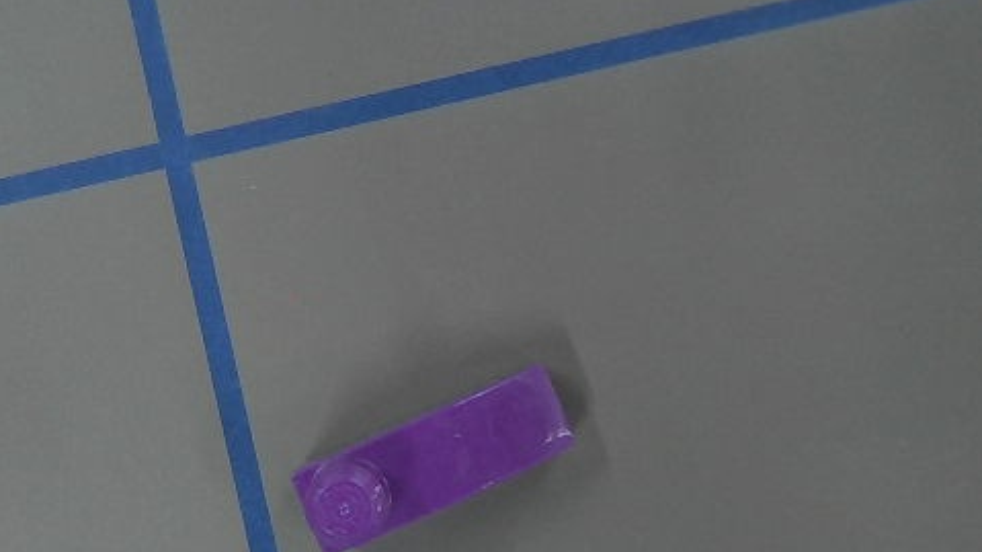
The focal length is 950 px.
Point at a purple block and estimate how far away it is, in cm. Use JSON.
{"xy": [433, 456], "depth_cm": 31.1}
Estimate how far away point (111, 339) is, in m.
0.347
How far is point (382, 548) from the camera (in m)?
0.346
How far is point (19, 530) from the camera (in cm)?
34.7
